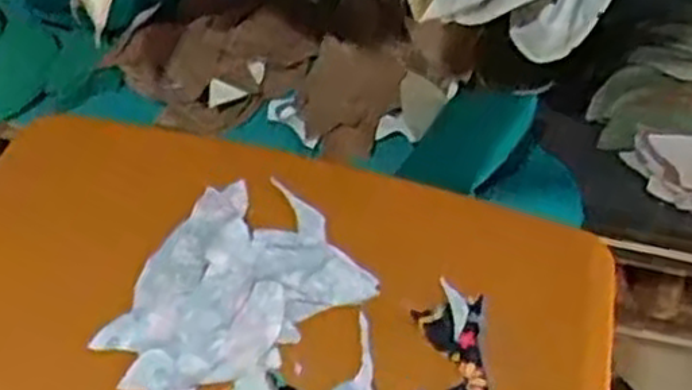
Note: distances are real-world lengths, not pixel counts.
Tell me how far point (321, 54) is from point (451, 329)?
13.85 inches

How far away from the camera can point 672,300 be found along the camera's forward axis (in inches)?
36.71

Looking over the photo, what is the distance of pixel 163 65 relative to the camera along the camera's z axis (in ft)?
2.768

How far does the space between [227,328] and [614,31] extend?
446 mm

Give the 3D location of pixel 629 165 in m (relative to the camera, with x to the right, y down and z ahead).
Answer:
(0.248, -0.026, 0.788)

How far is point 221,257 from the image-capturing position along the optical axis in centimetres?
64.9

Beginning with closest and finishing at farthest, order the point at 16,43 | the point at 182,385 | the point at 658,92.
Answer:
the point at 182,385 < the point at 658,92 < the point at 16,43

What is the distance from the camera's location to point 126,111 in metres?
0.863

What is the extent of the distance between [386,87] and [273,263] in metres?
0.249

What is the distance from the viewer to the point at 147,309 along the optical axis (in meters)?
0.631

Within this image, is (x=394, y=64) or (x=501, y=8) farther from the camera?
(x=394, y=64)

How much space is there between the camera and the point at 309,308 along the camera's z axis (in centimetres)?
63.3

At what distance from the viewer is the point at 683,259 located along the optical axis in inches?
30.41

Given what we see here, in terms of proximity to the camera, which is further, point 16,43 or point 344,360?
point 16,43

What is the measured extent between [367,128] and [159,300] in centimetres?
27.4

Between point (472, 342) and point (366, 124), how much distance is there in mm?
278

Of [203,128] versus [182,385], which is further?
[203,128]

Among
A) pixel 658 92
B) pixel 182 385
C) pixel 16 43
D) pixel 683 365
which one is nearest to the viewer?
pixel 182 385

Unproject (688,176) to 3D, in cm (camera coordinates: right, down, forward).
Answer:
(29.1, -1.6, 76.2)

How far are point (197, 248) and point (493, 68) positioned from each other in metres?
0.352

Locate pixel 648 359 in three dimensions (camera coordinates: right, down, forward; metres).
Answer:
(0.425, 0.230, 1.279)

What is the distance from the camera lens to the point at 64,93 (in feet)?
2.821

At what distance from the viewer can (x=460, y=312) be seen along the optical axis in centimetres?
62.5
